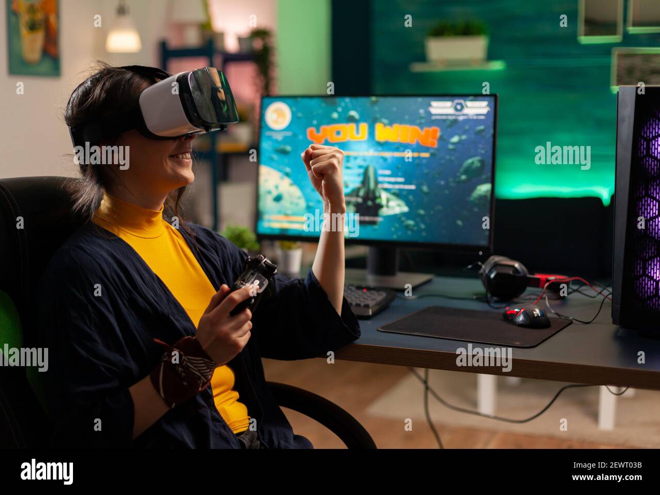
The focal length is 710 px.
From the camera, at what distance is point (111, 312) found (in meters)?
1.17

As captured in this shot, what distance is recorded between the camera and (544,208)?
3318 millimetres

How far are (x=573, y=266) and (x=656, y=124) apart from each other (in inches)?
78.4

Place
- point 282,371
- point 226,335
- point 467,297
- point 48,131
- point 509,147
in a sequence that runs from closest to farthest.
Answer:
point 226,335, point 467,297, point 48,131, point 282,371, point 509,147

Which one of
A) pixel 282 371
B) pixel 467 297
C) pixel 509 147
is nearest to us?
pixel 467 297

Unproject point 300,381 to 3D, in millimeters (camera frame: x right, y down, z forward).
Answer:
(-141, 642, 3407)

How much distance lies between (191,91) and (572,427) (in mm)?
2340

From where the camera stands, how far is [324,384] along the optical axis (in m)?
3.40

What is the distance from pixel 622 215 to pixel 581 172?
9.46 feet

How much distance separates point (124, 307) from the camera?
1.20m

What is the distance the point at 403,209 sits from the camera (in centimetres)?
187

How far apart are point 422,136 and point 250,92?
273 cm

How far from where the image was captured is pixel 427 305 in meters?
1.69

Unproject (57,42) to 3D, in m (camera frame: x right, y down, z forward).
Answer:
(-1.17, -0.88, 3.07)

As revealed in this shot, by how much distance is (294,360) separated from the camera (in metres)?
1.43

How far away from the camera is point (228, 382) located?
4.49 ft

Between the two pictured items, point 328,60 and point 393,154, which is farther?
point 328,60

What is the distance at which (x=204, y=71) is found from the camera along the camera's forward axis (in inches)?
48.7

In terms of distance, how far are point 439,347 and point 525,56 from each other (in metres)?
3.31

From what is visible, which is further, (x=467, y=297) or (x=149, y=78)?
(x=467, y=297)

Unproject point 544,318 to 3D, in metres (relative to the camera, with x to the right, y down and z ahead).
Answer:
(0.44, 0.15, 1.46)

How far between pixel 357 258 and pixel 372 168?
474 millimetres

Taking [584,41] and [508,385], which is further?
[584,41]
